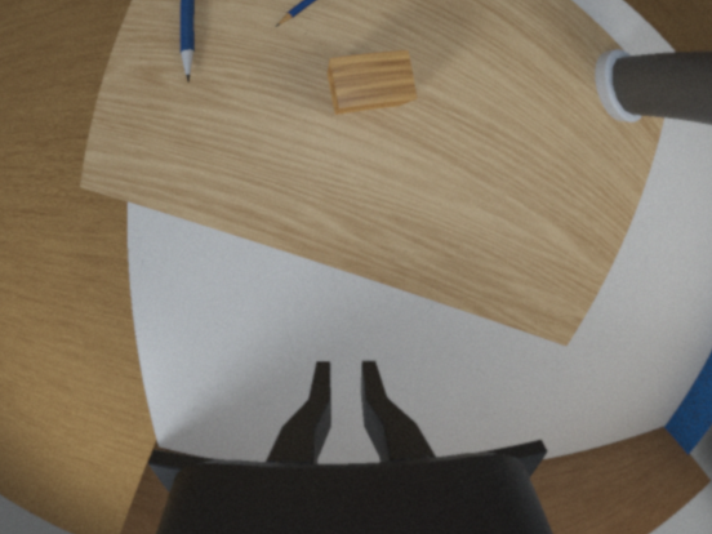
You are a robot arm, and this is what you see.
> Estimate how far the marker located at 187,26 lies from the block located at 370,81 in the physical scene. Round it. Use a full sentence.
The straight-line distance between the block located at 370,81 and the marker located at 187,26 is 0.17 metres.
> Is pixel 59,168 in front of pixel 428,92, as seen from the camera?
no
> Order pixel 617,241 and the marker located at 187,26 by distance to the camera: which is closest? Use a full sentence.
Of pixel 617,241 and the marker located at 187,26, the one in front from the camera's view is the marker located at 187,26.
> distance from pixel 617,241 to pixel 428,92? Round it. Use a full sentence.
The segment joining pixel 617,241 and pixel 428,92 has a length of 0.32 metres.
> How much distance separates the camera from the block located at 370,81? Round it. Use a full sentence.
The camera is separated from the block located at 370,81 by 0.21 metres.
> What's the spatial distance between pixel 610,397 and pixel 290,148? Round it. Use a full sentence.
Between pixel 610,397 and pixel 290,148, the distance is 0.70 metres.
> In this picture, how far from the camera is pixel 689,196? Round it. Use a full sentence.
From where the picture was taken, pixel 689,196 is about 0.34 metres away.
